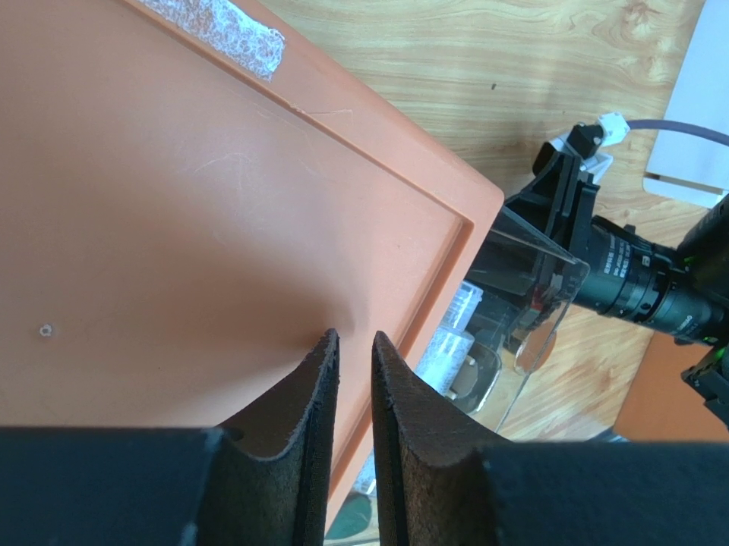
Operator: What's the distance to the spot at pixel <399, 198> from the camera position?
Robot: about 5.6 inches
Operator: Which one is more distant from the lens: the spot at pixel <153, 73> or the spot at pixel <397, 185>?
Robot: the spot at pixel <397, 185>
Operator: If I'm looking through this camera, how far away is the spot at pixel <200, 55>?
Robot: about 3.8 inches
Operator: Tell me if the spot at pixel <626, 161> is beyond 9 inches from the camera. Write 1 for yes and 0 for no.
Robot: 1
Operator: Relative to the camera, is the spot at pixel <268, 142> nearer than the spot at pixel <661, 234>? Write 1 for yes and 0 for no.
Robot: 1
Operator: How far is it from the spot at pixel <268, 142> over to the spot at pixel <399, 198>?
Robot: about 1.7 inches
